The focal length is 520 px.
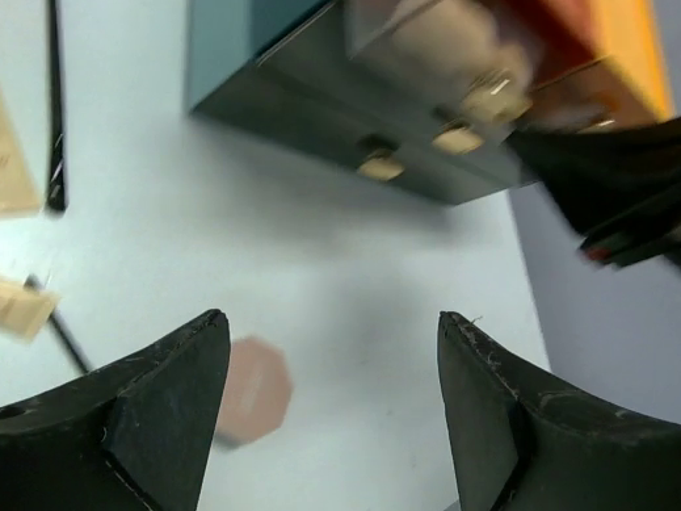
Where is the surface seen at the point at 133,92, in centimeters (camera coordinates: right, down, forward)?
(-14.1, -11.0, 35.2)

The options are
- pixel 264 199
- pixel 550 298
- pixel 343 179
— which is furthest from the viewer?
pixel 550 298

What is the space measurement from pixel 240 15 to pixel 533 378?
314 millimetres

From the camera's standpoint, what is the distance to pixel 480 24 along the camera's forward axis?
276 millimetres

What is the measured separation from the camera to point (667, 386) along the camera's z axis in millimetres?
645

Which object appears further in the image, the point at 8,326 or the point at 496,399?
the point at 8,326

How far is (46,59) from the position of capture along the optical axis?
316 millimetres

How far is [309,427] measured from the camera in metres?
0.392

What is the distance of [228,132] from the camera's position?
15.79 inches

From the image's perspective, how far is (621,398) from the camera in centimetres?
68.3

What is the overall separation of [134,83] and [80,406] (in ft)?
1.067

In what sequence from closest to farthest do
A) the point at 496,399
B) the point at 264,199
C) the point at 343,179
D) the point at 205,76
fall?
the point at 496,399, the point at 205,76, the point at 264,199, the point at 343,179

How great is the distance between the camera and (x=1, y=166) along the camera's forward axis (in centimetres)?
27.8

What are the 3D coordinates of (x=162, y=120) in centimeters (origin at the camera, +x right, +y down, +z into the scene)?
(-12.5, -9.4, 36.3)

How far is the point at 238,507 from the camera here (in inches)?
13.31

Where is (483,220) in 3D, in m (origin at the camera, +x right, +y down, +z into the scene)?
(0.181, -0.045, 0.649)

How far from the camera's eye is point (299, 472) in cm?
37.7

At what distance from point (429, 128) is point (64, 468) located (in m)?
0.377

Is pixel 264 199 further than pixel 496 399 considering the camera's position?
Yes

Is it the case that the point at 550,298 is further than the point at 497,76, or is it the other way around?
the point at 550,298

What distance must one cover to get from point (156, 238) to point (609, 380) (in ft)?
2.064

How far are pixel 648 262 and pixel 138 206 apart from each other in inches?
24.18

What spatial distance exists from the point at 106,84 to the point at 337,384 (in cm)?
27.7
